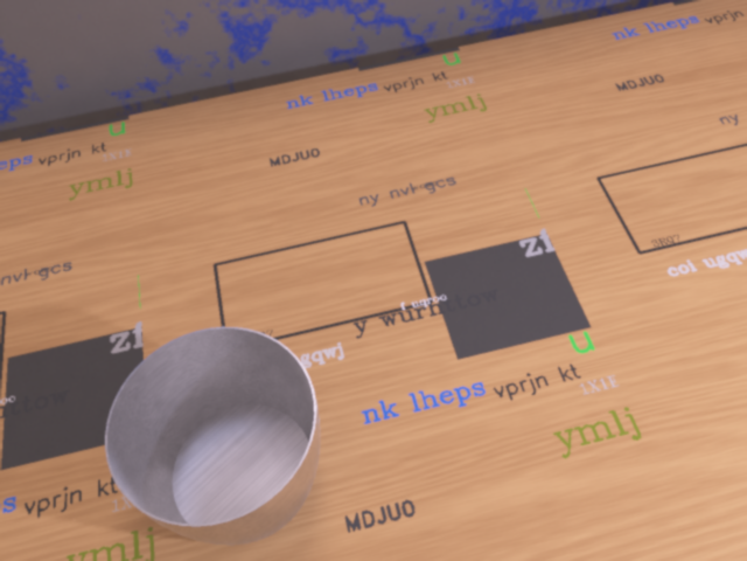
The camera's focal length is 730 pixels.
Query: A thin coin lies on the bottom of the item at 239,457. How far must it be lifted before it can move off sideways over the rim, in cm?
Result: 10.1
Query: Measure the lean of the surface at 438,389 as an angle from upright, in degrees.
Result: 90
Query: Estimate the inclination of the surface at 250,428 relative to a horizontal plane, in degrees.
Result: 0
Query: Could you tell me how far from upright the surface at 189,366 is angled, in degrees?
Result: 6
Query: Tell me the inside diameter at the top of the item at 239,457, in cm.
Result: 14.2
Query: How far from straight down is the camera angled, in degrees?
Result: 34
